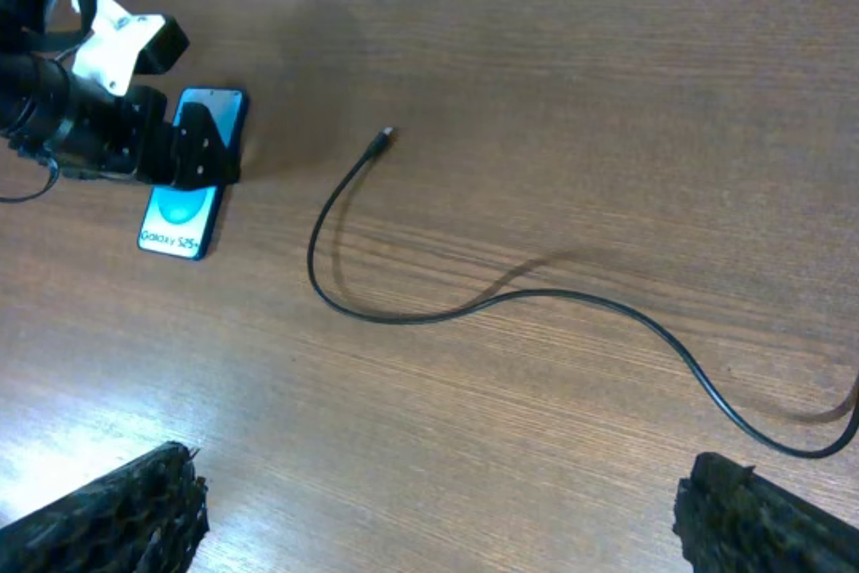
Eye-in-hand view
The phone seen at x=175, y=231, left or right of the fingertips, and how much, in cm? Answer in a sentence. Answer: The side offset from the fingertips to the phone seen at x=175, y=231 works out to 24.1 cm left.
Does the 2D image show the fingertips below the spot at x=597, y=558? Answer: No.
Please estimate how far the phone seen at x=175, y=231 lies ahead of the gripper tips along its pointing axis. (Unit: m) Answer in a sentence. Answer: Looking down the gripper's axis, the fingertips are behind the phone seen at x=175, y=231 by 0.359 m.
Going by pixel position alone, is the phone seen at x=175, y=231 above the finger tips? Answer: Yes.
